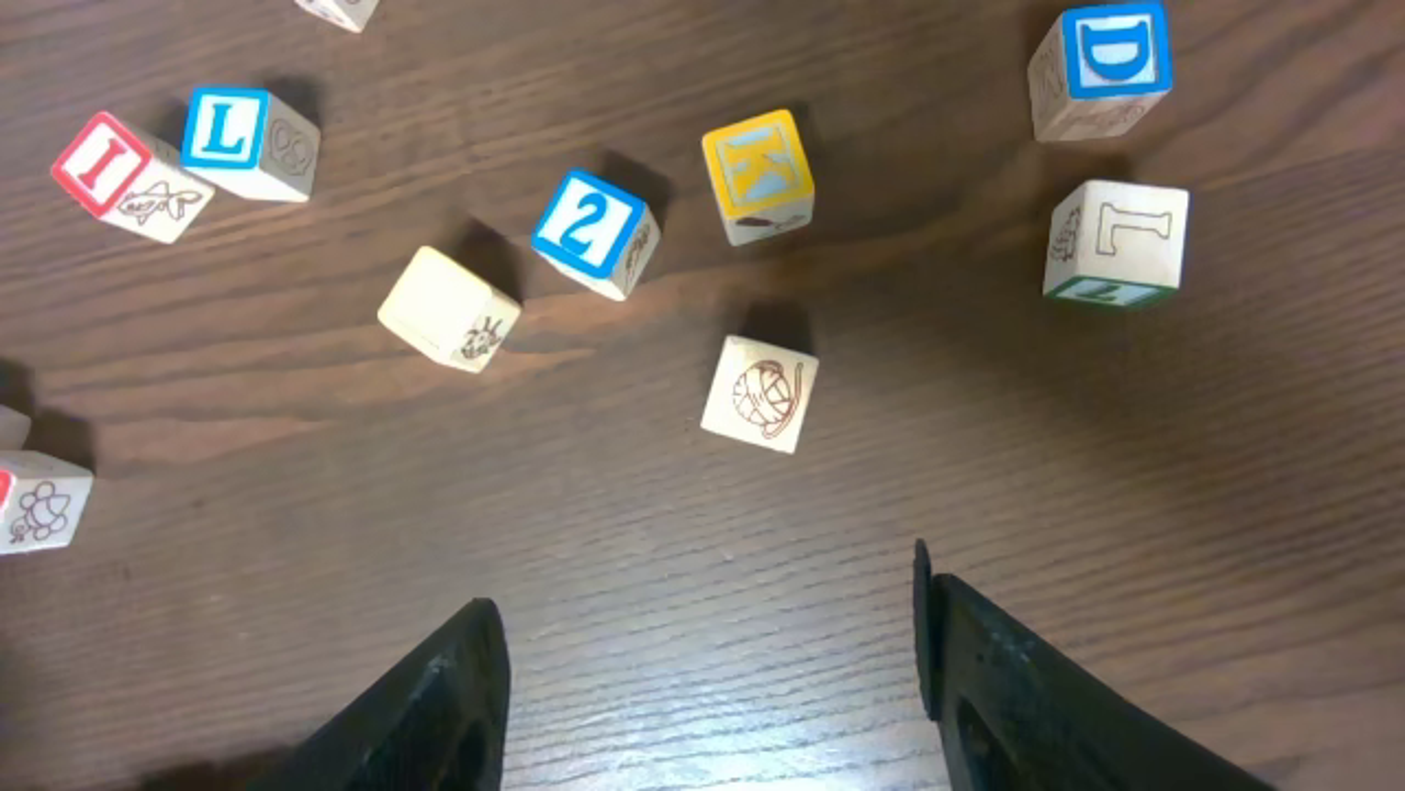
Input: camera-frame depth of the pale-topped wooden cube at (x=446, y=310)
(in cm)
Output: Approximately 23.3 centimeters
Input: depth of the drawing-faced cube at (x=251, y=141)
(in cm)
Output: Approximately 24.7 centimeters
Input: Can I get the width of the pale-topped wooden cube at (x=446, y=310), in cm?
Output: Approximately 3.8 centimeters
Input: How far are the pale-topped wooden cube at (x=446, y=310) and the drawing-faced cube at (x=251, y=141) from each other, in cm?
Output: Approximately 9.7 centimeters
